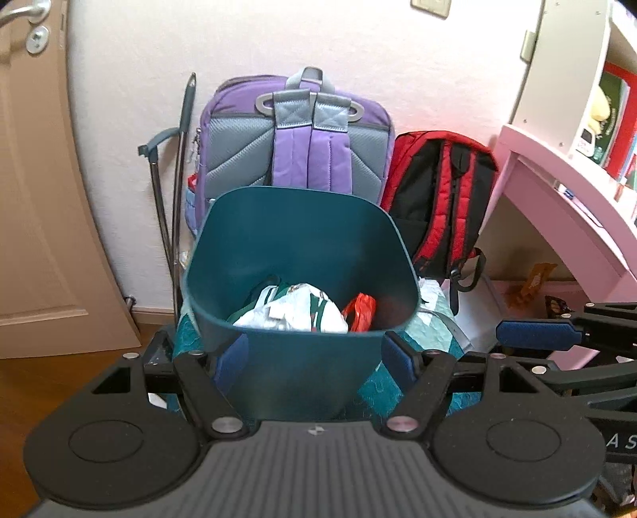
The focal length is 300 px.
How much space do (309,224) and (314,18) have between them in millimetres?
392

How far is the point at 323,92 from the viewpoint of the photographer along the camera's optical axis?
1.192ft

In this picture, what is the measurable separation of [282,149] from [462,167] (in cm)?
40.4

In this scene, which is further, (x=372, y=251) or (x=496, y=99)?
(x=496, y=99)

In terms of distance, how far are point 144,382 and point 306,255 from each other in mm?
390

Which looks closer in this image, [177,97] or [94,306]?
[177,97]

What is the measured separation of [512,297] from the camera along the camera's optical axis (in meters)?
0.89

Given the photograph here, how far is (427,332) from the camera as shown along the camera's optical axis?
0.61m

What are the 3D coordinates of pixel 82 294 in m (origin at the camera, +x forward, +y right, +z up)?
(0.637, -0.642, -0.083)

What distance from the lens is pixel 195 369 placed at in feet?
0.28

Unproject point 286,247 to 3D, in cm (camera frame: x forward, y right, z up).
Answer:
(44.7, -4.2, 2.6)

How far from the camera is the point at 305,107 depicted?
0.37m

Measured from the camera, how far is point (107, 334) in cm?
76.9

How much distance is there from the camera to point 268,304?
1.337ft

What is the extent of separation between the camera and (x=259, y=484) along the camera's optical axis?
4.1cm

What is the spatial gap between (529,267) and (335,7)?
1078mm

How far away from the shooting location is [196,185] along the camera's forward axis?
45.3 cm

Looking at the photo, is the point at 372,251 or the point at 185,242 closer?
the point at 372,251

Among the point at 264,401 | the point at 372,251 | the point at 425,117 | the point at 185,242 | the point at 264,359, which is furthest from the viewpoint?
the point at 185,242

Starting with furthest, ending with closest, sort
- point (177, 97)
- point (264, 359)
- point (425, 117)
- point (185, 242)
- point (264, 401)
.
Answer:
point (185, 242) → point (425, 117) → point (177, 97) → point (264, 401) → point (264, 359)

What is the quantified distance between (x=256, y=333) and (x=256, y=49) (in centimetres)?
50.3

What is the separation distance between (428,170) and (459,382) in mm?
576

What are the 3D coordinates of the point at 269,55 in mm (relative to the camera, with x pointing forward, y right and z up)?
(451, -84, 388)
